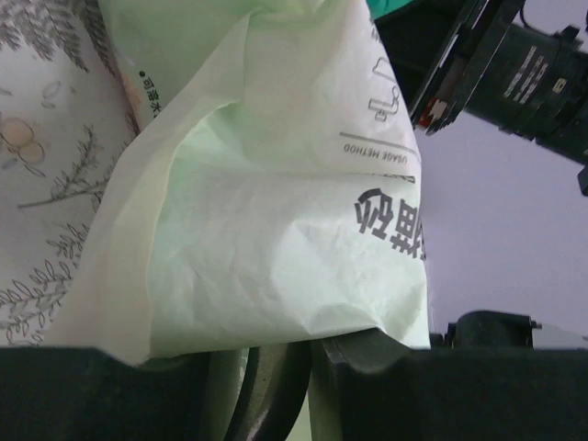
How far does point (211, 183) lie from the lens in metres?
0.089

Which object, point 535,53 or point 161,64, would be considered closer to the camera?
point 161,64

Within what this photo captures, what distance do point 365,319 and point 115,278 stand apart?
0.183 ft

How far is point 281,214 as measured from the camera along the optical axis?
9.0cm

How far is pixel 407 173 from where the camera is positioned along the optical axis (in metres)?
0.113

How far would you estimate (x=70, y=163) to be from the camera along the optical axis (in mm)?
145

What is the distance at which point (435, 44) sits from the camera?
0.228m

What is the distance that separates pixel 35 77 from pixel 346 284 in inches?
5.07

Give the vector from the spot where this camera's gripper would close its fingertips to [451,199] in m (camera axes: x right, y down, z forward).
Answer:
(0.269, -0.055, 0.515)

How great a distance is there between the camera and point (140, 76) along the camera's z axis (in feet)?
0.509

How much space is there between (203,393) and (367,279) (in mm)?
48

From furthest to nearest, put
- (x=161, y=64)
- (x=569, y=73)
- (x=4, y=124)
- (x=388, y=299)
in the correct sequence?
(x=569, y=73)
(x=161, y=64)
(x=4, y=124)
(x=388, y=299)

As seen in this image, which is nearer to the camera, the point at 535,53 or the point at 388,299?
the point at 388,299

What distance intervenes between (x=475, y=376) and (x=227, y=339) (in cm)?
5.7

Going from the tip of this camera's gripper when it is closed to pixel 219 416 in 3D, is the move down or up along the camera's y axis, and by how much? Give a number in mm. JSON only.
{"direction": "down", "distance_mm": 20}

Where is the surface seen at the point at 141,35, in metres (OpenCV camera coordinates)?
(-0.059, -0.071, 0.150)

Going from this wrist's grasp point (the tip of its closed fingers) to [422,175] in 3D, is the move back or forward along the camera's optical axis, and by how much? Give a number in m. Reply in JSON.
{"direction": "forward", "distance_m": 0.518}

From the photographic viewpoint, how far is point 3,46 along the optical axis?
0.126m

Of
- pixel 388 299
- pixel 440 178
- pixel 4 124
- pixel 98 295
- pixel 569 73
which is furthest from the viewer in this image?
pixel 440 178

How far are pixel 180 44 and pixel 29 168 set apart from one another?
0.069 metres

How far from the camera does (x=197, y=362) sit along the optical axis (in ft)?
0.216

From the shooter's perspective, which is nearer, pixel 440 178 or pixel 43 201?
pixel 43 201

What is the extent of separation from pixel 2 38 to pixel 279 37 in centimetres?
9.2

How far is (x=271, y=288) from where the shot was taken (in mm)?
82

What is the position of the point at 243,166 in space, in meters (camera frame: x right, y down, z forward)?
(-0.013, -0.013, 0.098)

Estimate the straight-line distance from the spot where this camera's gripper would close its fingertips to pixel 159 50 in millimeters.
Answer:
97

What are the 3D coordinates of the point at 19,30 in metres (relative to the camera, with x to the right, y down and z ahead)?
(-0.094, -0.065, 0.131)
